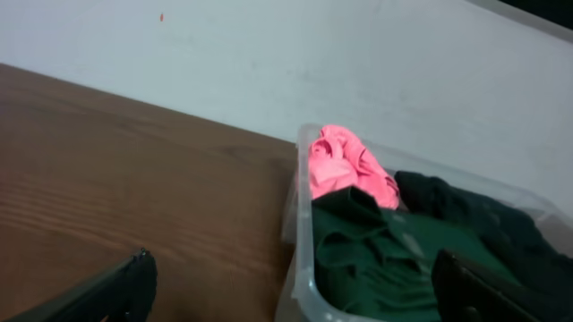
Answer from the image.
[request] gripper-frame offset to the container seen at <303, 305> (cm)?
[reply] The fingertips will meet the container seen at <303, 305> after a gripper-frame move of 0.9 centimetres to the right, 7.1 centimetres down and 3.9 centimetres forward.
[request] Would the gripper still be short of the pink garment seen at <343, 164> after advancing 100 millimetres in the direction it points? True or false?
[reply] True
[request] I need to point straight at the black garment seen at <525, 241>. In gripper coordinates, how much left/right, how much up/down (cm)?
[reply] Shift 27.6 centimetres to the right and 15.9 centimetres down.
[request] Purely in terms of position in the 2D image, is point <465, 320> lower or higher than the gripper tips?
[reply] In the 2D image, point <465, 320> appears lower than the gripper tips.
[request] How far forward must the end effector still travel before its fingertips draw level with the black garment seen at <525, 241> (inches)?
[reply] About 7.4 inches, forward only.
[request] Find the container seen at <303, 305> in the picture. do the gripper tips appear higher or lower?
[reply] In the picture, the gripper tips appear higher than the container seen at <303, 305>.
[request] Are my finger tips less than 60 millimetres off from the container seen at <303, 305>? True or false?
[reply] False
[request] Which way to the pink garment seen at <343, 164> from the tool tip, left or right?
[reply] The pink garment seen at <343, 164>? right.
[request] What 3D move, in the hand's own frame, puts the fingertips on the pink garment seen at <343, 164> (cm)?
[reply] The fingertips will meet the pink garment seen at <343, 164> after a gripper-frame move of 6.5 centimetres to the right, 8.1 centimetres down and 23.7 centimetres forward.
